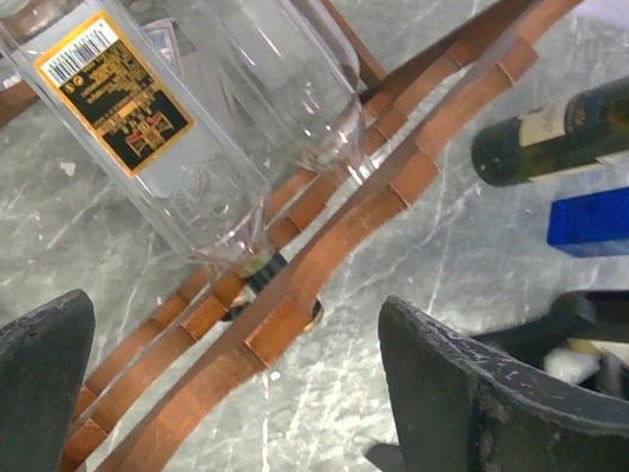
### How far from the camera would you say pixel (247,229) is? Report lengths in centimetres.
Roughly 29.3 centimetres from the viewpoint.

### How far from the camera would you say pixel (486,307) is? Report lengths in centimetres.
Roughly 59.2 centimetres from the viewpoint.

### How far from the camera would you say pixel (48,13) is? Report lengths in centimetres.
Roughly 23.5 centimetres from the viewpoint.

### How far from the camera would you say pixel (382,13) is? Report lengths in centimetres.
Roughly 56.9 centimetres from the viewpoint.

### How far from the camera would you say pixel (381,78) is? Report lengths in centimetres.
Roughly 50.9 centimetres from the viewpoint.

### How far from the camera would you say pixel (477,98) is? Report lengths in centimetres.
Roughly 27.6 centimetres from the viewpoint.

